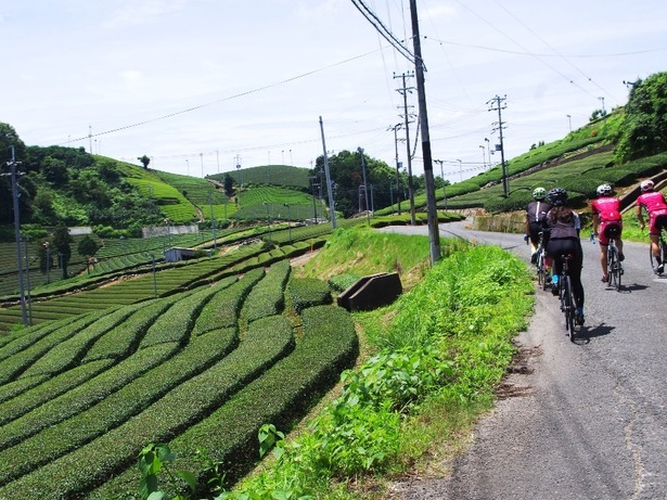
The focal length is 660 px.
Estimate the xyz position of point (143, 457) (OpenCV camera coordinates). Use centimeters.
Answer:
(-140, 153, 490)

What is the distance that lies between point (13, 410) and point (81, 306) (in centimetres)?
3634

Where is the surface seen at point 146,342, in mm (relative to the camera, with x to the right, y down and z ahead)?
(-6838, 3380, 24333)

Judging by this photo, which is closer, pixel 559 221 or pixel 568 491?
pixel 568 491

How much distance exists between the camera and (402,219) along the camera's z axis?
205ft

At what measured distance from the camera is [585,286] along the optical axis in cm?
1344

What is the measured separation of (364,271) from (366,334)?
533 inches

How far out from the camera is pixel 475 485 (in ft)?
18.5

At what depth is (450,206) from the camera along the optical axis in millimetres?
76114

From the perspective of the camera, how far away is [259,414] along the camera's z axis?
42.3 ft

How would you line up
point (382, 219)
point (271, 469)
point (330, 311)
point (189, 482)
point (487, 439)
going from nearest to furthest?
point (189, 482), point (487, 439), point (271, 469), point (330, 311), point (382, 219)

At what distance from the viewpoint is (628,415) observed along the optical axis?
6.59m

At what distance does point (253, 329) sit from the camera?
22971 mm

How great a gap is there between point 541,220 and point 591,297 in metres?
1.74

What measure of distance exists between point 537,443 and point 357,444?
1.72m

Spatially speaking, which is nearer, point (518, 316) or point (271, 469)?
point (271, 469)

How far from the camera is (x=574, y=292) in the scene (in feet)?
32.0

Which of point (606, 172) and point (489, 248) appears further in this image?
point (606, 172)

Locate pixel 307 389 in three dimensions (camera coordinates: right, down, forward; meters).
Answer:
(-0.57, 3.08, 14.62)

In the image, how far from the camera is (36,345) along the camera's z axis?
3010 cm

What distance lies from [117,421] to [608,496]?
12095 mm

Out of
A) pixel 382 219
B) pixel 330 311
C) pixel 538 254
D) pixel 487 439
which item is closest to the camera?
pixel 487 439

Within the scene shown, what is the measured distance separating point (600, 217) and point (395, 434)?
8.20 metres
